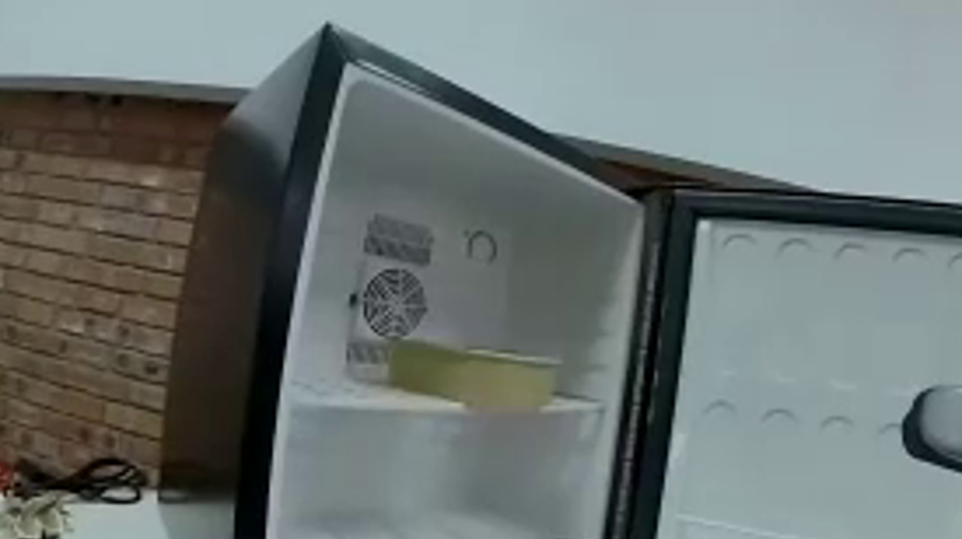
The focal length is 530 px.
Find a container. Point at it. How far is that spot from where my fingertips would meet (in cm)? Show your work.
Where the fingertips would meet: at (575, 512), depth ~ 11.0 cm
Container: at (470, 372), depth ~ 44.6 cm
Ahead = object depth - fingertip depth = 44.6 - 11.0 = 33.6 cm
Right of the fingertips ~ -6.8 cm
Down from the fingertips ~ 3.5 cm
Total distance = sqrt(ahead**2 + right**2 + down**2) = sqrt(33.6**2 + (-6.8)**2 + 3.5**2) = 34.5 cm
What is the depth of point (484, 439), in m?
0.697
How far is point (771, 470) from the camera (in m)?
0.500
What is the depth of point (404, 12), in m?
0.959
